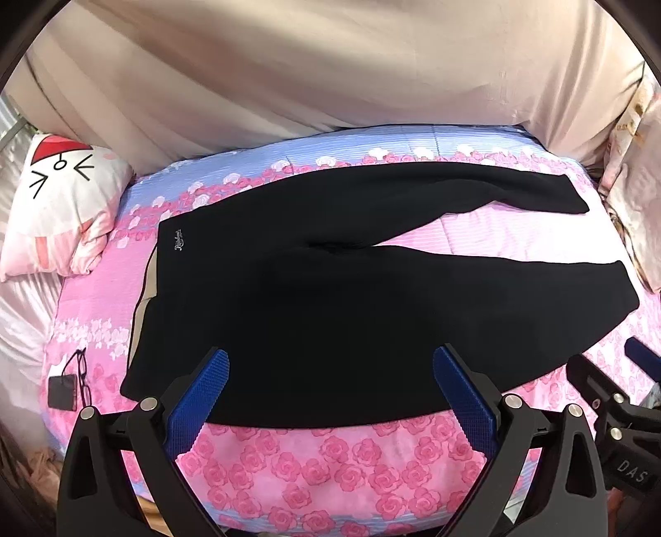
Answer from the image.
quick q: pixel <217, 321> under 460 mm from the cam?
Yes

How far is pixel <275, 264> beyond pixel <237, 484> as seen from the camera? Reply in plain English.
I'd say 124 mm.

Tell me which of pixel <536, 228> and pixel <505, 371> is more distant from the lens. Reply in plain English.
Farther: pixel <536, 228>

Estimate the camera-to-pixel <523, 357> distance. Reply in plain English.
242 mm.

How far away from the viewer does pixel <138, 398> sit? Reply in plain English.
Close to 256 mm.

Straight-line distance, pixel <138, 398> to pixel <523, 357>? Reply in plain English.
I get 522 mm.

